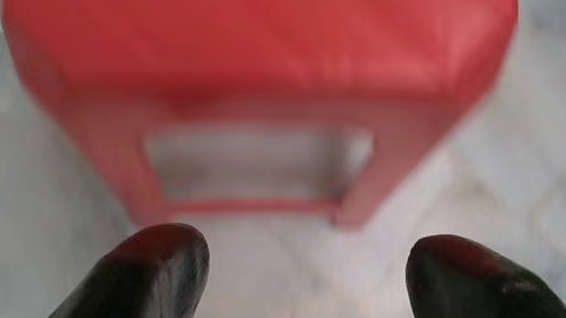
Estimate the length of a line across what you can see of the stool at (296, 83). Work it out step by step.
Physical span ≈ 25.0 cm
Edge pixels: (24, 83), (492, 83)
Span in pixels = 492 − 24 = 468 px
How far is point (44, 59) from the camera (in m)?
0.230
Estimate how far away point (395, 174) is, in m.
0.384
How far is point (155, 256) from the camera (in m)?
0.076
